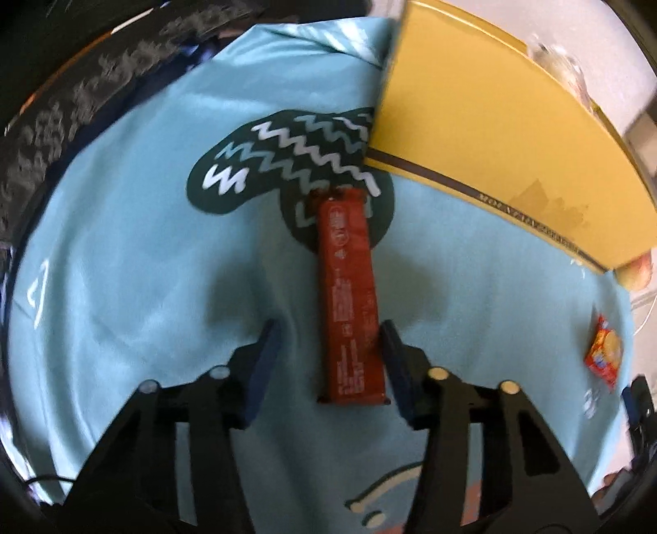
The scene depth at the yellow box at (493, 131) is 0.11 metres.
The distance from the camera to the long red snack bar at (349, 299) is 0.12 metres.
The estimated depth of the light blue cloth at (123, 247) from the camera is 0.13 metres.
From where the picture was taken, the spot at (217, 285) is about 0.14 metres away.
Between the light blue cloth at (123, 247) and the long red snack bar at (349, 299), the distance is 0.16 metres.
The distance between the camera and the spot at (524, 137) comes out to 0.10 metres.
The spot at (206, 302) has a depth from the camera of 0.13 metres.
